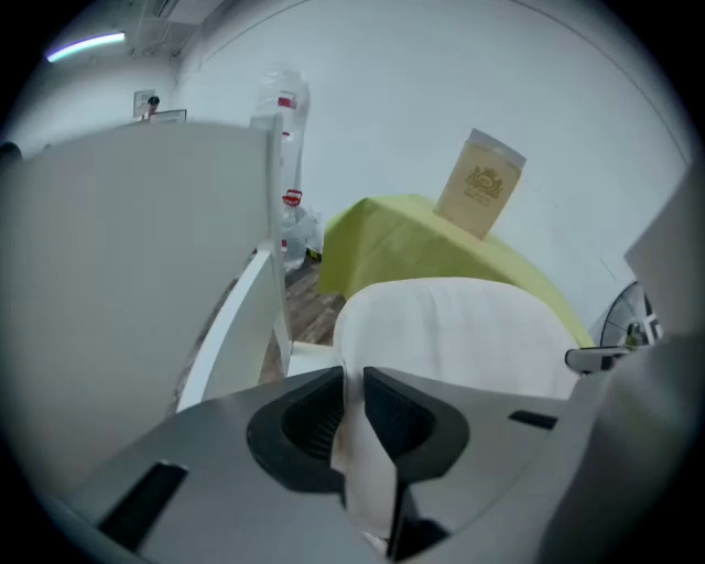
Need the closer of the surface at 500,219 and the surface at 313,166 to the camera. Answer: The surface at 500,219.
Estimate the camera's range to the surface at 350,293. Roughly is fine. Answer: Somewhere near 53 cm.
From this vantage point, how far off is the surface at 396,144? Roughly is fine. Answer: The depth is 74 cm.
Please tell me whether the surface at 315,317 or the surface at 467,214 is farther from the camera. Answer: The farther one is the surface at 315,317.
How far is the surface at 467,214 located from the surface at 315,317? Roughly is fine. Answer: Roughly 95 cm in a straight line.
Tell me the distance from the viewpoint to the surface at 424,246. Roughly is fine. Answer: Maybe 33 cm.
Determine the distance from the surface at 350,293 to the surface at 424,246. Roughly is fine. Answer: roughly 28 cm
